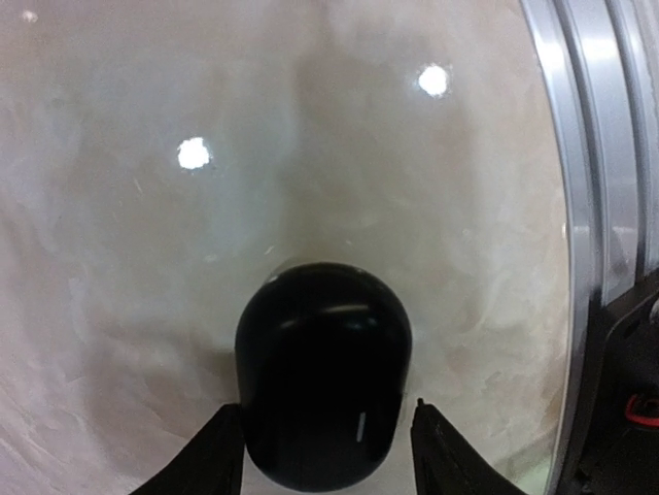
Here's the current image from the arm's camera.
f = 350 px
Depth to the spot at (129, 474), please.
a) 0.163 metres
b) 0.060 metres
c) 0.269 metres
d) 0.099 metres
d) 0.099 metres

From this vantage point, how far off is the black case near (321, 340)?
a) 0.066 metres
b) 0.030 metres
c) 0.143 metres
a) 0.066 metres

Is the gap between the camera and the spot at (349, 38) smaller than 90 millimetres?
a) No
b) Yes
b) Yes

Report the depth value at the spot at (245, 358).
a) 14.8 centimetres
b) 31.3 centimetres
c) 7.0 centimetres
c) 7.0 centimetres

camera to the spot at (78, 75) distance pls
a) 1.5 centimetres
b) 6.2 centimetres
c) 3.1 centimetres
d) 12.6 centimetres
b) 6.2 centimetres

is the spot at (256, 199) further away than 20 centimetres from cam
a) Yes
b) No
b) No

